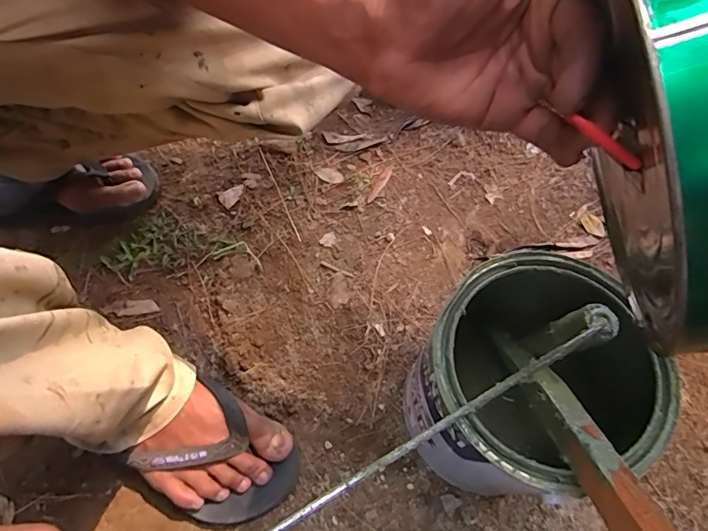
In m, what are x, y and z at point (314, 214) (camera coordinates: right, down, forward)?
(-0.051, -0.066, 0.612)

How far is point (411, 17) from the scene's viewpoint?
219 millimetres

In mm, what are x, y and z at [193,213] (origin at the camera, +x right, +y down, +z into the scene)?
(-207, -67, 608)

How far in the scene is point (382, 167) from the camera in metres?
0.646

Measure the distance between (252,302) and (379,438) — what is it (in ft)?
0.685

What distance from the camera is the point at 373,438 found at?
48.3 cm

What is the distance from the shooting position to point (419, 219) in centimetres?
61.0

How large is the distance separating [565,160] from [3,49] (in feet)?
1.212

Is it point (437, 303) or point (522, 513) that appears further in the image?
point (437, 303)

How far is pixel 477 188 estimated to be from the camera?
63.2 centimetres

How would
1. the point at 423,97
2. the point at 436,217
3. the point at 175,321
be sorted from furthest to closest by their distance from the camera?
the point at 436,217
the point at 175,321
the point at 423,97

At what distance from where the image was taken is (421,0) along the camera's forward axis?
0.213 meters

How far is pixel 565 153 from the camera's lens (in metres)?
0.228

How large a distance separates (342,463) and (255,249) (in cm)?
27.0

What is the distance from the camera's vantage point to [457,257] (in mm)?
592

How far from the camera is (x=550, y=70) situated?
23.5 centimetres

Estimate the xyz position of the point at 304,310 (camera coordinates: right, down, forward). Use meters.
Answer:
(-0.058, 0.052, 0.548)

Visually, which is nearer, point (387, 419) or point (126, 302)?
point (387, 419)

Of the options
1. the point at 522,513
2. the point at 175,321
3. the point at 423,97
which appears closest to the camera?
the point at 423,97

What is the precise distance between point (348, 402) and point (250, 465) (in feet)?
0.381

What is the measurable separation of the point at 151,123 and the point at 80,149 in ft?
0.407

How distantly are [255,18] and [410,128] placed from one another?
42.2 cm
